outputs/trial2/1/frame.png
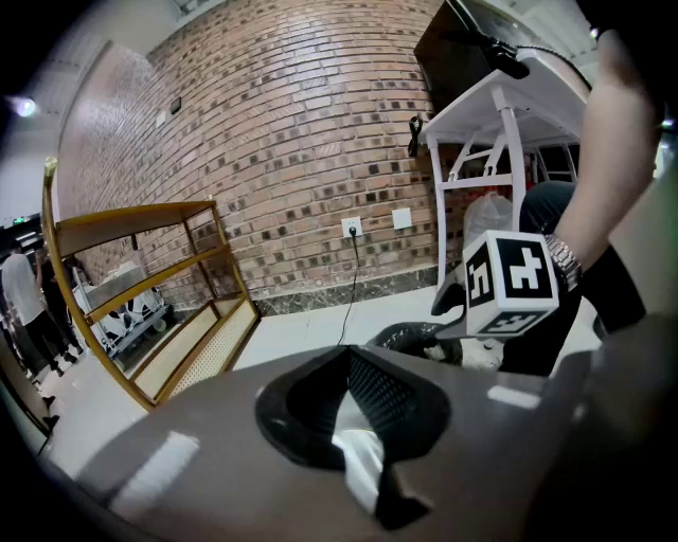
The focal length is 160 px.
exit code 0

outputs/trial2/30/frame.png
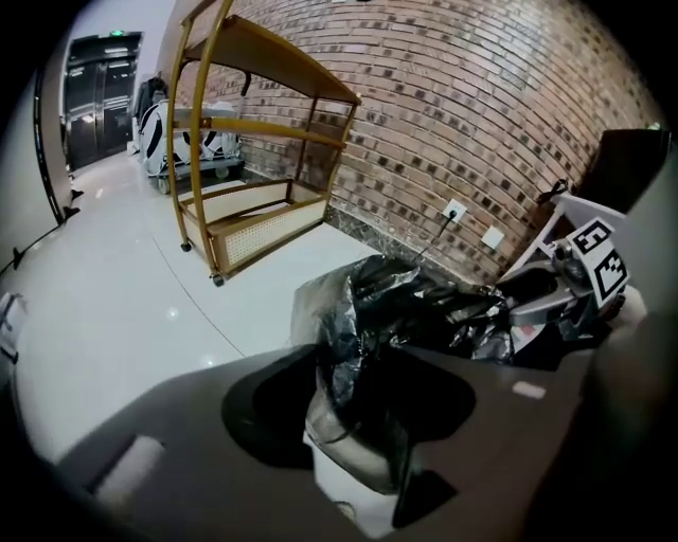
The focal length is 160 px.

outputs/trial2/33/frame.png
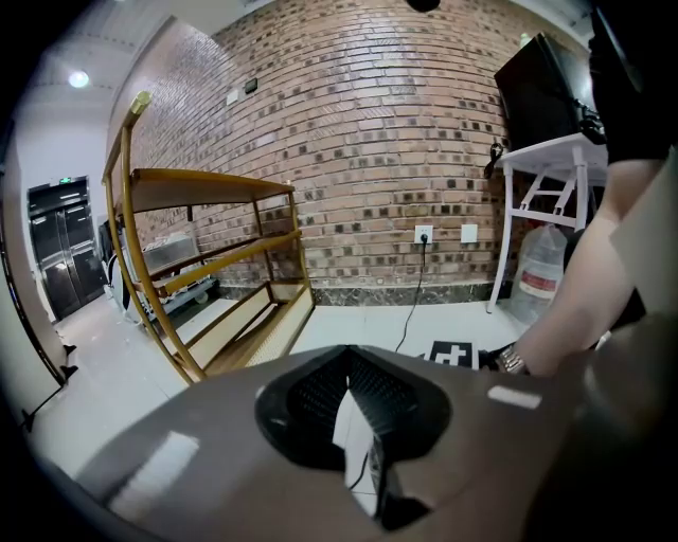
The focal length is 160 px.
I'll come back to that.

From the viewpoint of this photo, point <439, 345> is 52.5 centimetres away.
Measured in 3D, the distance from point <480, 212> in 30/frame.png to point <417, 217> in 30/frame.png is 30.5 centimetres.
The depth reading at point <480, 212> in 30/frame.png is 59.0 centimetres.
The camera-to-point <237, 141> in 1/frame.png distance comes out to 55.1 centimetres.
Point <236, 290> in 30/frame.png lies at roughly 46.0 centimetres from the camera.
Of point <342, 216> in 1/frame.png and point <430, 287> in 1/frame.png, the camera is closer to point <342, 216> in 1/frame.png.
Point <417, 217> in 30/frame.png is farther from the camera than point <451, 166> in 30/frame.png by 18.5 centimetres.
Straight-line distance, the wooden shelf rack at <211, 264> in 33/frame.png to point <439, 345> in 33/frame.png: 77.4 centimetres.
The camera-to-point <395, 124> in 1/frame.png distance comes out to 55.6 centimetres.
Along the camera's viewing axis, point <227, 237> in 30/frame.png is 38.9 centimetres out.
